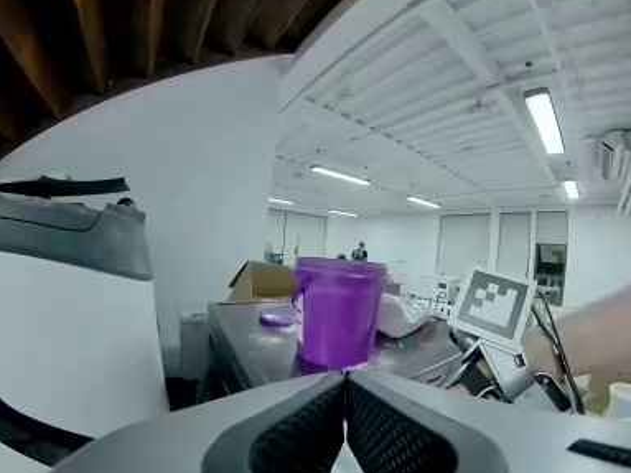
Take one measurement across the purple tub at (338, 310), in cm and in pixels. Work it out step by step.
Real size ≈ 12.4 cm
Edge pixels: (300, 313), (378, 313)
Size in the image = 378 - 300 = 78 px
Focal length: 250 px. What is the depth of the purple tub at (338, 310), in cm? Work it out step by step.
Distance from the camera = focal length · real size / size in the image = 250 · 12.4 / 78 = 39.7 cm
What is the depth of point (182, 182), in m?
1.35
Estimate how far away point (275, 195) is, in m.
4.62
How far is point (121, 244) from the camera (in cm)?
29.8
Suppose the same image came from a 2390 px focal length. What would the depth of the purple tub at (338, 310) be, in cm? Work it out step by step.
Distance from the camera = focal length · real size / size in the image = 2390 · 12.4 / 78 = 379.9 cm
